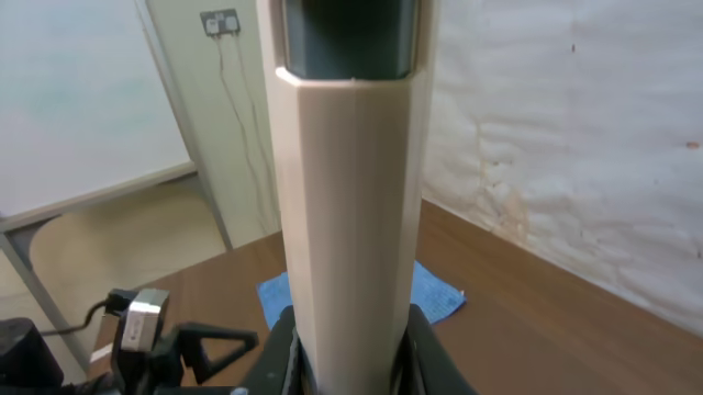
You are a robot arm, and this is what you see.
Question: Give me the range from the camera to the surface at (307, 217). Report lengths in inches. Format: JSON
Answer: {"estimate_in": 2.4}

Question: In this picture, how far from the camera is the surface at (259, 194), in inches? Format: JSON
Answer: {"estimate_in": 67.4}

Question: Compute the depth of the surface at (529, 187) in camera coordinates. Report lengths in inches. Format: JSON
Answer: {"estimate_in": 25.3}

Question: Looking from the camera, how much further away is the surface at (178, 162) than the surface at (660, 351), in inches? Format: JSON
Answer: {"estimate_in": 35.8}

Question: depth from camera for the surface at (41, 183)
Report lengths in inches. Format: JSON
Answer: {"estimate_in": 44.9}

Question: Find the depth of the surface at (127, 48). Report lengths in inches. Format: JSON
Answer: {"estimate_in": 46.1}

